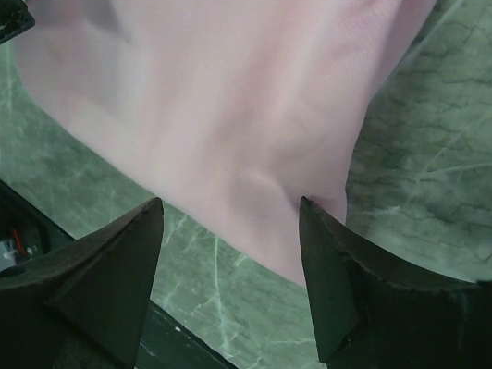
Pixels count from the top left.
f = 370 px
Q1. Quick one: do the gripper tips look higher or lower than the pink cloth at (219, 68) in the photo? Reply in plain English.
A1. In the photo, the gripper tips appear lower than the pink cloth at (219, 68).

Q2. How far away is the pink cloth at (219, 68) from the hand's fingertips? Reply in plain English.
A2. Distance from the claw tips to the pink cloth at (219, 68) is estimated at 6.1cm.

